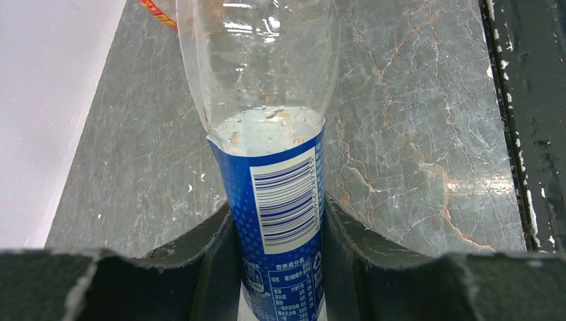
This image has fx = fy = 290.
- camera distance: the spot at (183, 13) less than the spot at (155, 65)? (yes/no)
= Yes.
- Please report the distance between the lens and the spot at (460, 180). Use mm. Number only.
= 238
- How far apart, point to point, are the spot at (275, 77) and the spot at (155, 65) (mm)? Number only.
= 538
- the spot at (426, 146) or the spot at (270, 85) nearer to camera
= spot at (270, 85)
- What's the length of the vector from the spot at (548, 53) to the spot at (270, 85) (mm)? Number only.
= 276
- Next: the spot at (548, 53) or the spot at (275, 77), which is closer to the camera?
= spot at (275, 77)
